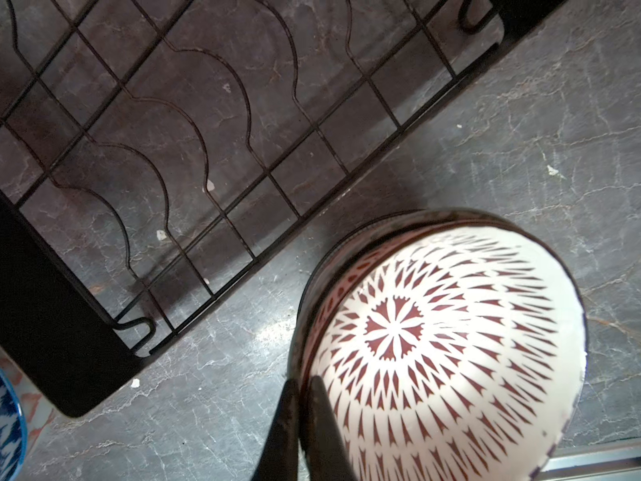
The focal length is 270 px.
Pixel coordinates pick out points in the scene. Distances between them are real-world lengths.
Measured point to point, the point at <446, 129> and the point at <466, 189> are 3.7 centimetres apart.
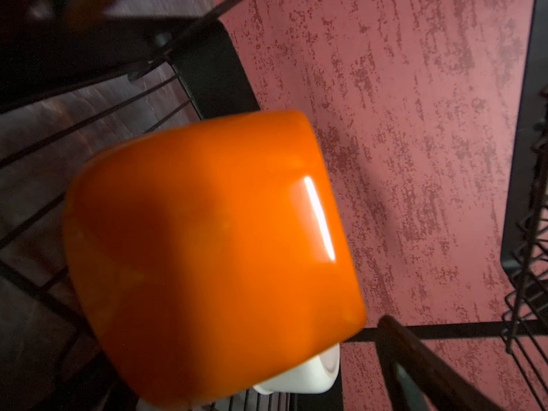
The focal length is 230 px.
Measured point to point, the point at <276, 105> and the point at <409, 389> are 35.7 centimetres apart.
